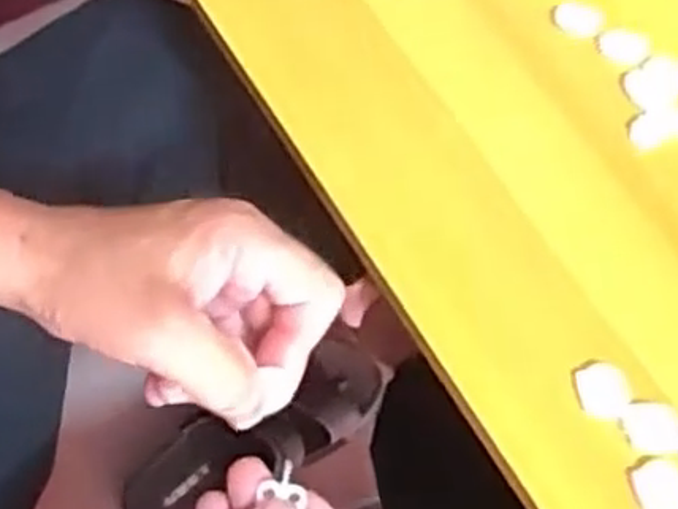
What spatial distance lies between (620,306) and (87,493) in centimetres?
57.1

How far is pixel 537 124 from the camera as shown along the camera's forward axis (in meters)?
0.490

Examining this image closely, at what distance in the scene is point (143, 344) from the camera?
34.1 centimetres

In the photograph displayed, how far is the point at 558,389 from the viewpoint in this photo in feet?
1.429

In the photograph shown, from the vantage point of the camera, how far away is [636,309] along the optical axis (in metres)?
0.455

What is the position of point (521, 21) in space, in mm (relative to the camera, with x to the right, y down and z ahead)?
(91, -120, 508)

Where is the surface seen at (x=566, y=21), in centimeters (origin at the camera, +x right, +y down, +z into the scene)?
(11.2, -11.9, 50.6)

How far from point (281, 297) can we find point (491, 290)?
0.409 feet

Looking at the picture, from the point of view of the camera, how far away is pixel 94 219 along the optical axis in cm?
36.1

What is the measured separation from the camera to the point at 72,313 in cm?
34.6

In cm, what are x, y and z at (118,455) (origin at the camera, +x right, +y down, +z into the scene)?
(-20.1, 17.9, 86.8)

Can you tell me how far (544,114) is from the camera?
1.616ft

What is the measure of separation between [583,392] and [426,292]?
0.253 feet

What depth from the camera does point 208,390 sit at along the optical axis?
0.353 meters

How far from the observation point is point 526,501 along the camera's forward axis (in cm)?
42.1
